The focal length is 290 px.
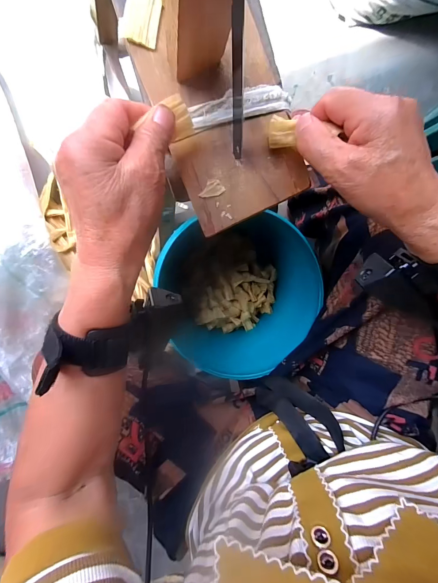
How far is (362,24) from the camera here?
0.642 m

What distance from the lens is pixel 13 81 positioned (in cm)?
141.7

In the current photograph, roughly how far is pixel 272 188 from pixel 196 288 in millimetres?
415

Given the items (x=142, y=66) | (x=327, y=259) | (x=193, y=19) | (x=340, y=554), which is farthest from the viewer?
(x=327, y=259)

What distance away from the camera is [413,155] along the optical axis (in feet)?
0.571

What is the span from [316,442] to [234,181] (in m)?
0.293

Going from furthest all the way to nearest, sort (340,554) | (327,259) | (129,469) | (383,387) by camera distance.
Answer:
1. (327,259)
2. (129,469)
3. (383,387)
4. (340,554)

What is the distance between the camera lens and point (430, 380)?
317 mm

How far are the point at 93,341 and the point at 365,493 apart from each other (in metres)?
0.231

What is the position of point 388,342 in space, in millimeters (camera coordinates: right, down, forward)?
(191, 56, 318)

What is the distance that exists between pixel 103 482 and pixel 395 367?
0.311 m

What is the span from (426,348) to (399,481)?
0.473 feet

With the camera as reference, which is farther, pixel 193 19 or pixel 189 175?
pixel 189 175

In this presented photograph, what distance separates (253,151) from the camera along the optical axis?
23.7cm

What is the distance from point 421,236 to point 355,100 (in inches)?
3.96

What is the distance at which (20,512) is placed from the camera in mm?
205

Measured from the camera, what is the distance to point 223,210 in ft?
0.794

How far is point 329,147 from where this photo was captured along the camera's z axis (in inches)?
7.36

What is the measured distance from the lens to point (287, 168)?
0.239 metres

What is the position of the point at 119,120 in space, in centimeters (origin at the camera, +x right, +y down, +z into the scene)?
(-6.2, -10.6, 17.7)

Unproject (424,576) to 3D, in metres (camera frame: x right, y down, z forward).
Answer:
(0.112, 0.155, 0.158)

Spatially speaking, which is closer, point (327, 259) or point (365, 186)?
point (365, 186)
